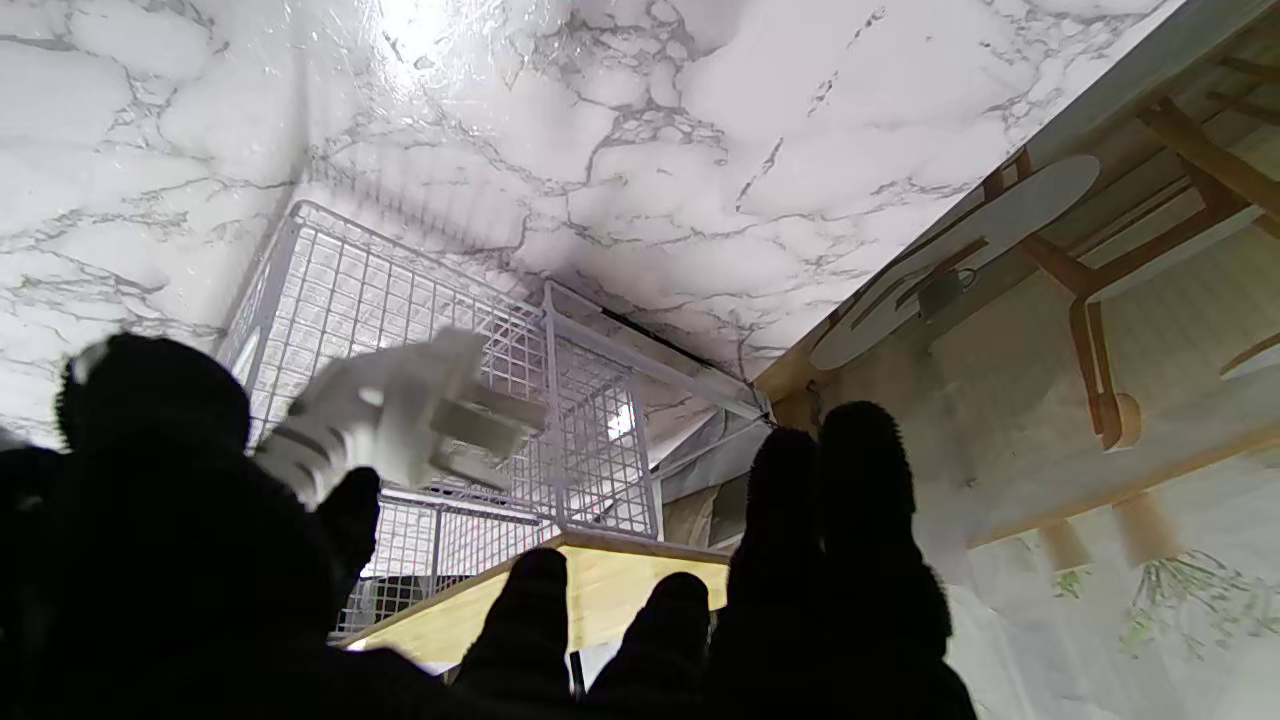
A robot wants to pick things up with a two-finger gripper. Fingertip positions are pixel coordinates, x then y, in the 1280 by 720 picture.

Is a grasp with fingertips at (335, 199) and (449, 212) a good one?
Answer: No

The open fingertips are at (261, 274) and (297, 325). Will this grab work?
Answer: Yes

